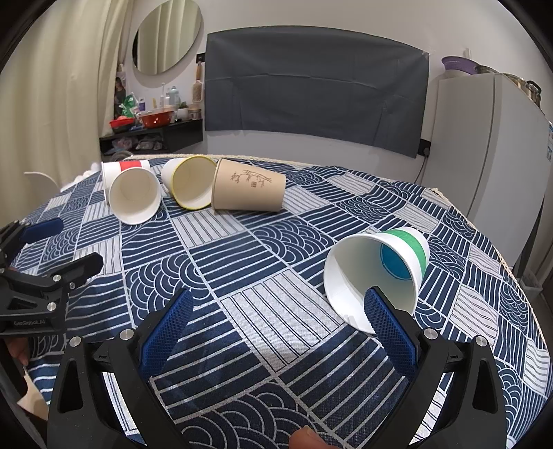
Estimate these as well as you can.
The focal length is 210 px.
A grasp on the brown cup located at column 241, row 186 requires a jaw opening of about two inches.
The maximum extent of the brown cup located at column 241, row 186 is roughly three inches.
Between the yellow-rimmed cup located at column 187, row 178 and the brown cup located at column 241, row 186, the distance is three inches.
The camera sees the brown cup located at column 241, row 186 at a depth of ten inches.
